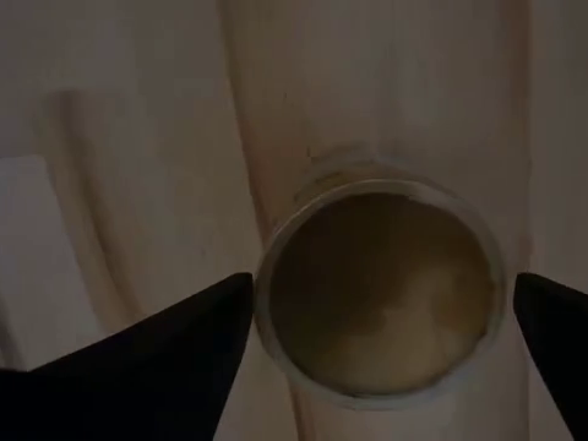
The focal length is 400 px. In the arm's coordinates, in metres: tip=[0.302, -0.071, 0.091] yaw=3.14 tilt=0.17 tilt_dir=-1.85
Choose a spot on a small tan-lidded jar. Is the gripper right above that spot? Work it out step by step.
Small tan-lidded jar: pixel (381, 298)
Spot straight below the gripper: (389, 293)
Error right in the picture ≈ -0.003 m
Error up in the picture ≈ 0.003 m
Picture right, in the arm's axes = (cos(yaw), sin(yaw)) = (cos(3.14), sin(3.14)) = (-1.000, 0.002)
Picture up, in the arm's axes = (-sin(yaw), cos(yaw)) = (-0.002, -1.000)
Move = error right · picture right + error up · picture up = -0.003 · (-1.000, 0.002) + 0.003 · (-0.002, -1.000) = (0.003, -0.003) m
New position = tip + move = (0.302, -0.071) + (0.003, -0.003) = (0.305, -0.074) m
Length of the move = √(0.003² + (-0.003)²) = 0.004 m
Lined up (within 0.02 m)? 0.004 < 0.02, so yes
